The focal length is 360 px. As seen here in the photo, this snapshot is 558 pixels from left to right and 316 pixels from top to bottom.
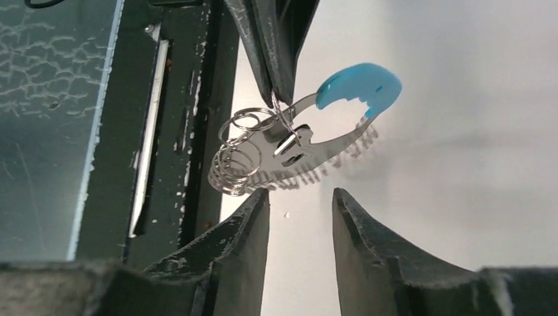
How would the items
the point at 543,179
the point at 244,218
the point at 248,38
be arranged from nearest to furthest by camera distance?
the point at 244,218, the point at 248,38, the point at 543,179

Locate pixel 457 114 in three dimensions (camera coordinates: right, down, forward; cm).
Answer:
(17.8, -4.4, 34.3)

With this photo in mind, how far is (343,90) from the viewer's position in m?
0.190

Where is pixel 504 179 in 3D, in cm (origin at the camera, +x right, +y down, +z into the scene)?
(21.3, 2.0, 32.1)

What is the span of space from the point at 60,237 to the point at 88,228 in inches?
1.38

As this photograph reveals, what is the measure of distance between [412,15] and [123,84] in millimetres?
342

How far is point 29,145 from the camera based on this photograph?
17.67 inches

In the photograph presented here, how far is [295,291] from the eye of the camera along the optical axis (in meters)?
0.344

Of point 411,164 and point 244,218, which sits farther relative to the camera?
point 411,164

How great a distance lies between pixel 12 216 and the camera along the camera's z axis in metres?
0.433

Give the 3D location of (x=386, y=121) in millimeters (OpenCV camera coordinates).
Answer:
(111, -37, 358)

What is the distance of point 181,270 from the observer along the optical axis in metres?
0.072

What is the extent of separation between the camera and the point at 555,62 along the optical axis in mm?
331

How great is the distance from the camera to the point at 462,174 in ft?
1.084

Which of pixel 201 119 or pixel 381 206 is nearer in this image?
pixel 381 206

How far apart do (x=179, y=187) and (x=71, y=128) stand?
163 millimetres

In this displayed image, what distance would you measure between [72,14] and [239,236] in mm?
509

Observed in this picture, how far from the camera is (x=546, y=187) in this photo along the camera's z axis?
311 millimetres

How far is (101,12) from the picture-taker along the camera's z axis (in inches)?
18.53

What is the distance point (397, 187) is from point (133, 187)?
28.3 cm

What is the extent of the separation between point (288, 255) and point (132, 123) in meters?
0.235

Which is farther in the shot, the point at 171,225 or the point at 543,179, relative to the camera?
the point at 171,225

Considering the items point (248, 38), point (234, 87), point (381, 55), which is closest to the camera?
point (248, 38)
